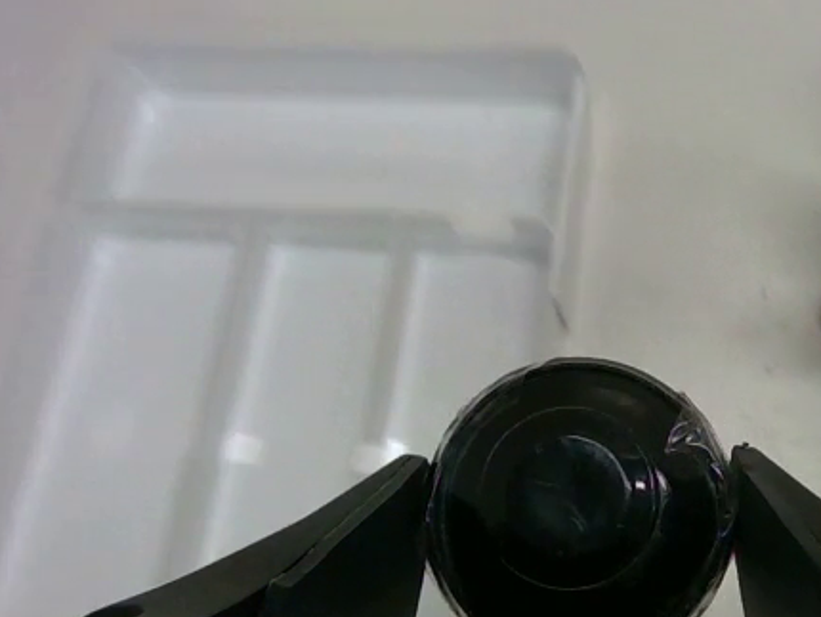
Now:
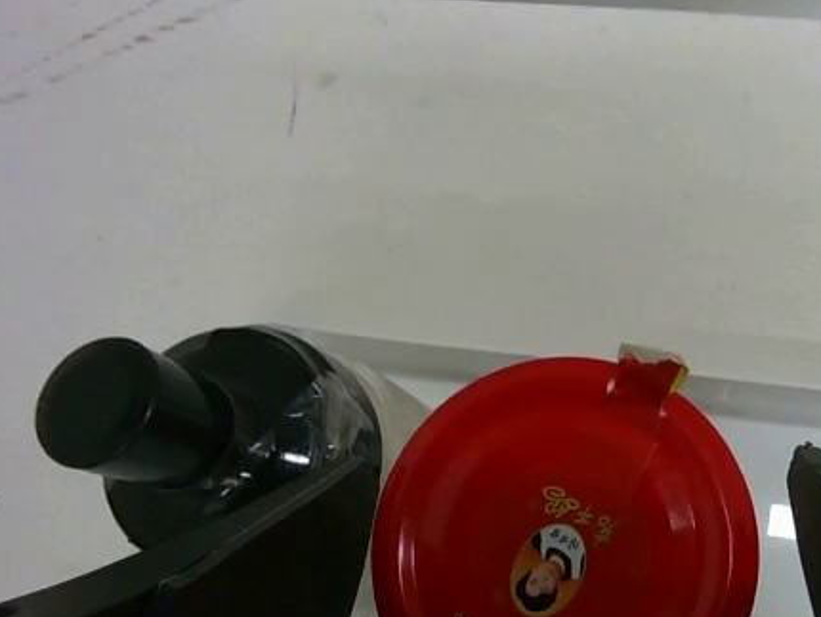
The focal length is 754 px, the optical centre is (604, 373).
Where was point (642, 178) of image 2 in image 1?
out of view
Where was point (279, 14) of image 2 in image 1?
out of view
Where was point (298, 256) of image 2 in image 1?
[155, 30]
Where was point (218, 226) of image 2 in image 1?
[98, 16]
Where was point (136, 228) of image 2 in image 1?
[38, 20]
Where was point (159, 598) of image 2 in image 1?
on the gripper
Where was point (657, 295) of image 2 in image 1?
[387, 36]
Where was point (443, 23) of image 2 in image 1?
out of view
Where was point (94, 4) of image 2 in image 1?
out of view
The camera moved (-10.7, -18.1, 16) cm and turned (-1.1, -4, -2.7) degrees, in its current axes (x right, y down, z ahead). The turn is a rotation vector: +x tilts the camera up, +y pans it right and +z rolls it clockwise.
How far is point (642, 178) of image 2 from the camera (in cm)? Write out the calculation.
Match in image 1: out of view, so can't triangulate
Estimated depth ≈ 29.4 cm
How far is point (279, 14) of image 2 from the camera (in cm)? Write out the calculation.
Match in image 1: out of view, so can't triangulate
Estimated depth ≈ 34.3 cm
